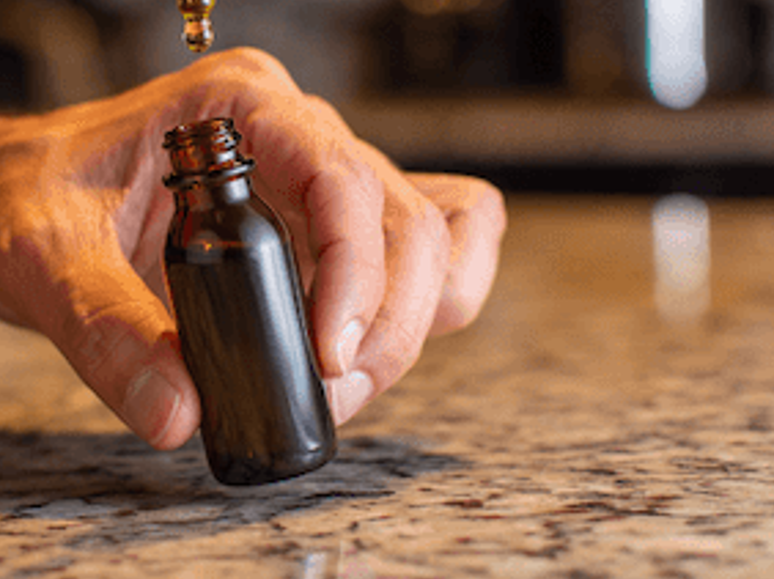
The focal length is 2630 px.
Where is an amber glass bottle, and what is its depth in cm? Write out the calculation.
Position in the image: (240, 314)
Endpoints: (196, 122), (278, 478)
Span in the image = √((278 - 196)² + (478 - 122)²) = 365 px
Actual span ≈ 7.7 cm
Distance = focal length · actual span / span in the image = 2630 · 7.7 / 365 = 55.5 cm
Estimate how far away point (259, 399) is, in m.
0.56
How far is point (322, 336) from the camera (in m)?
0.57
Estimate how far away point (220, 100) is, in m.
0.62
